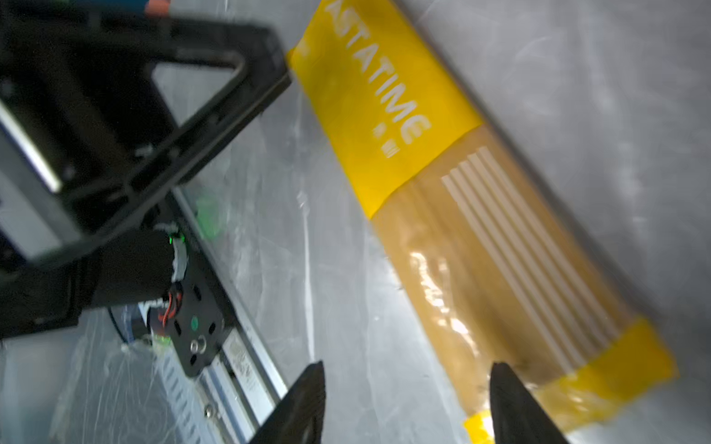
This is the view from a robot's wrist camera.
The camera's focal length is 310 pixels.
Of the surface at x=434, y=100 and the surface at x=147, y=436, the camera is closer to the surface at x=434, y=100.
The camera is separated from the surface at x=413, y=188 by 0.158 m.
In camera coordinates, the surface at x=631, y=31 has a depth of 0.120 m.
